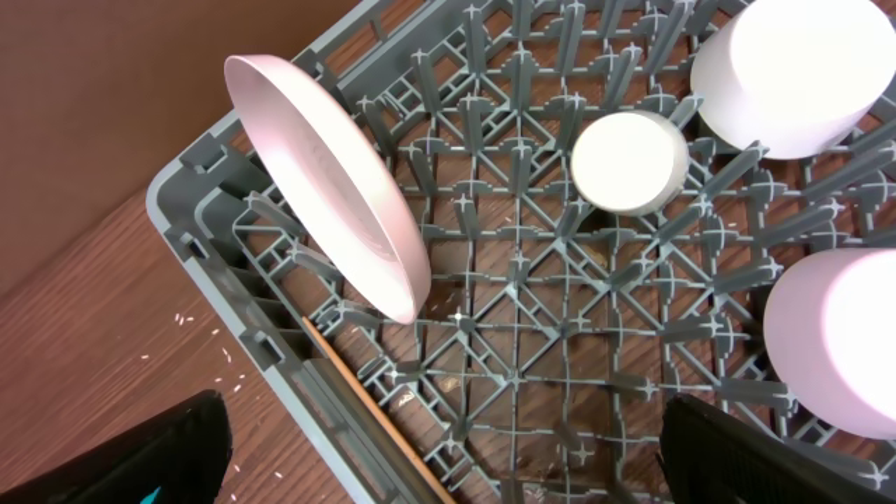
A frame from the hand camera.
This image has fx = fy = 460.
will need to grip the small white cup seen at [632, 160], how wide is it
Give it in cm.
7.0 cm
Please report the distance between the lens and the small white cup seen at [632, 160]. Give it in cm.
26.3 cm
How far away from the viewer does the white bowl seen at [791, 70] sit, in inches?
11.3 in
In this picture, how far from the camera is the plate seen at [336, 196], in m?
0.318 m
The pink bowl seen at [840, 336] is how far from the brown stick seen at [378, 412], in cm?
29.6 cm
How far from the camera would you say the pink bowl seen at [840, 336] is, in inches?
9.9 in
